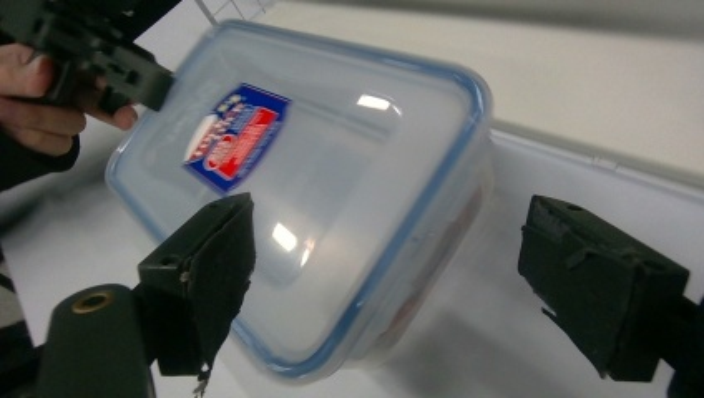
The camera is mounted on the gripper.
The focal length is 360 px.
What distance is pixel (502, 229) from the camera at?
Answer: around 18.0 cm
What distance is pixel (201, 304) from the camera at?
Answer: around 6.8 cm
What distance is pixel (376, 223) from the camera at?
Answer: around 12.7 cm
What distance is pixel (646, 160) from the camera at?
Answer: around 16.1 cm
What distance is pixel (215, 150) from the camera at?
Answer: around 17.9 cm
What distance is pixel (58, 141) from the camera at?
Answer: around 26.4 cm
Guess how far pixel (150, 82) is from the lens.
Answer: around 20.8 cm
